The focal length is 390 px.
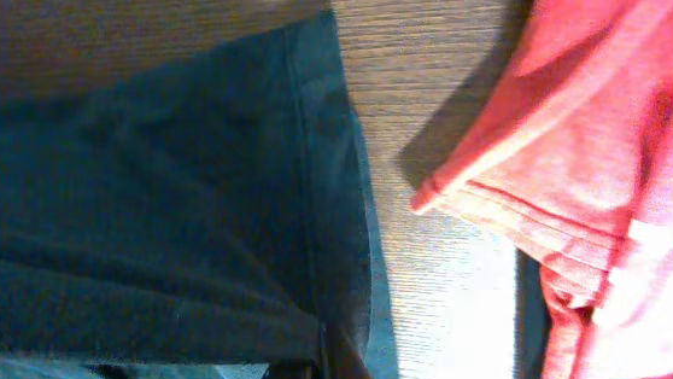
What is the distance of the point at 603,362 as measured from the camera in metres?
0.179

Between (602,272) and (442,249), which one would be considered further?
(442,249)

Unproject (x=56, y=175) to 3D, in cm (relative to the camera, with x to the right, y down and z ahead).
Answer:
(-17.6, -0.9, 23.6)

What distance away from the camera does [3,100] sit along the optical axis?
0.797ft

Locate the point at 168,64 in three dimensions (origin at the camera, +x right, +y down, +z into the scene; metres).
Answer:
(-0.094, -0.069, 0.214)

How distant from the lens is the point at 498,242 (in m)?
0.202

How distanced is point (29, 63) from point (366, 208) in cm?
22.5

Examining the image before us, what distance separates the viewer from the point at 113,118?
0.738 ft

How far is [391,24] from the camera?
18.6 centimetres

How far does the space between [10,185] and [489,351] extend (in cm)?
31.3

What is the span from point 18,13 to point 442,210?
0.890 feet

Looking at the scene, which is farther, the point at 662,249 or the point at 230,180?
the point at 230,180

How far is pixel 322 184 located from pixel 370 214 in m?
0.031

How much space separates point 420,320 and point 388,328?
1.9 cm

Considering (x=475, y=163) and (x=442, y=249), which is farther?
(x=442, y=249)

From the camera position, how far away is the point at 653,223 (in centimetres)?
15.5

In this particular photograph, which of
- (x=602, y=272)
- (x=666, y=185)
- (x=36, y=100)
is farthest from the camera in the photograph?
(x=36, y=100)

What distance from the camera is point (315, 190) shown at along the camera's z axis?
0.682 feet

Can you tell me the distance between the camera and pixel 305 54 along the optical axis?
19.5 cm

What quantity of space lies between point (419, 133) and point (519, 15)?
65mm

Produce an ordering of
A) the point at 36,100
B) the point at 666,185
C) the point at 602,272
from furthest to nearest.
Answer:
the point at 36,100
the point at 602,272
the point at 666,185

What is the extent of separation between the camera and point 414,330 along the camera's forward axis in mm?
226

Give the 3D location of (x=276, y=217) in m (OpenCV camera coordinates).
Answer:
(-0.033, 0.016, 0.215)
